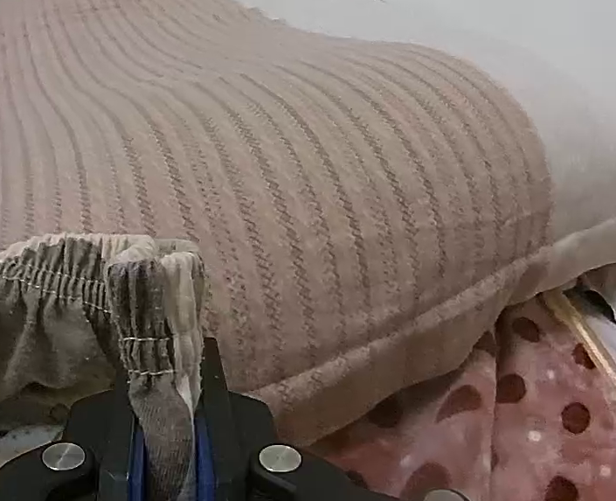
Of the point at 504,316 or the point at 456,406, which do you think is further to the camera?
the point at 504,316

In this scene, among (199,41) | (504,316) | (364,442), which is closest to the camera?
(364,442)

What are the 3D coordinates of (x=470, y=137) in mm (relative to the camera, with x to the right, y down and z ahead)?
(74, -47, 227)

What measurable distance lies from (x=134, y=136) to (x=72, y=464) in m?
0.173

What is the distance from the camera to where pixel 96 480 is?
0.238 feet

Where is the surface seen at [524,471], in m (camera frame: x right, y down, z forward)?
(0.100, 0.094, 0.208)

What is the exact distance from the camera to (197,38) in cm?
38.4

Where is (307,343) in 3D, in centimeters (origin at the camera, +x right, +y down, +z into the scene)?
(0.0, 3.2, 18.5)

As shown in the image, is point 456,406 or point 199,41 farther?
point 199,41

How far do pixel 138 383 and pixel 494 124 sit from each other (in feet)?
0.656

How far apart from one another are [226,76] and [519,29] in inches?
11.07

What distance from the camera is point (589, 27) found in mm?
350

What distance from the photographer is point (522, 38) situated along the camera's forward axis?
0.405m

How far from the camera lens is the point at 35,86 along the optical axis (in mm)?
329

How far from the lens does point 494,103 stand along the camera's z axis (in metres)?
0.244

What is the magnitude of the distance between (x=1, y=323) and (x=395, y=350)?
141mm

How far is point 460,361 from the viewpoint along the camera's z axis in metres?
0.229

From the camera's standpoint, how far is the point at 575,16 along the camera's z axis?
35.8 cm

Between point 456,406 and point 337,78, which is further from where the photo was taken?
point 337,78

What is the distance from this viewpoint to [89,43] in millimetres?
384

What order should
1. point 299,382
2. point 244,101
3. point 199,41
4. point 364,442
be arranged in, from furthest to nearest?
point 199,41
point 244,101
point 364,442
point 299,382

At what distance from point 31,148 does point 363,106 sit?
0.160 meters

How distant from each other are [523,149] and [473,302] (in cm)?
7.4
